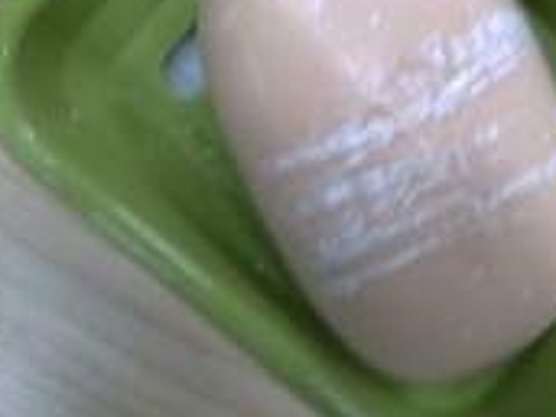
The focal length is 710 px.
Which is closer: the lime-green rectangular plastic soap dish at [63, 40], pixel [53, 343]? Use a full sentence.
Between the lime-green rectangular plastic soap dish at [63, 40] and pixel [53, 343], the lens is nearest to the lime-green rectangular plastic soap dish at [63, 40].

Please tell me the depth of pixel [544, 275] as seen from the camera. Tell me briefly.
Measured from the camera, pixel [544, 275] is 12.2 cm away.

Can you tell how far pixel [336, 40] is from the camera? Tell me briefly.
Pixel [336, 40] appears at a camera distance of 10.9 cm.

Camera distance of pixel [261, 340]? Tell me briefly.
In camera coordinates, pixel [261, 340] has a depth of 11.7 cm.

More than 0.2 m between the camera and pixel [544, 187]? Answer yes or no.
No

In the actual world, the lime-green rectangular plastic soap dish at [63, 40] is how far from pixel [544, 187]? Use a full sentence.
Taking depth into account, the lime-green rectangular plastic soap dish at [63, 40] and pixel [544, 187] are 8.7 cm apart.

